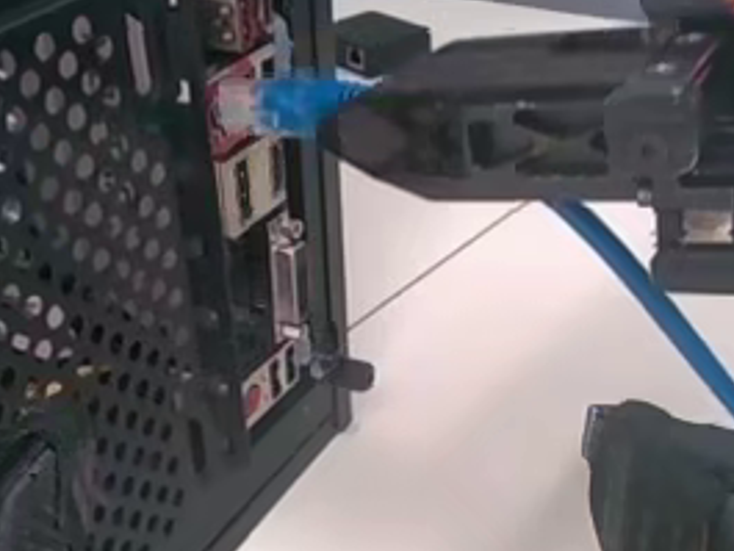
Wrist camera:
Find the depth of the surface at <724, 67>. A rough figure will do. Tell me briefly.
About 18 cm from the camera.
How far back from the lens is the surface at <502, 78>? A rough figure will do. Answer in a sentence.
I'd say 21 cm.
Give me the depth of the surface at <724, 9>. A rough figure will do. Answer in a sentence.
The camera is 18 cm from the surface at <724, 9>.
How much distance separates the camera from the surface at <59, 217>? A rough figure will do. Tell me briefly.
Maybe 21 cm.
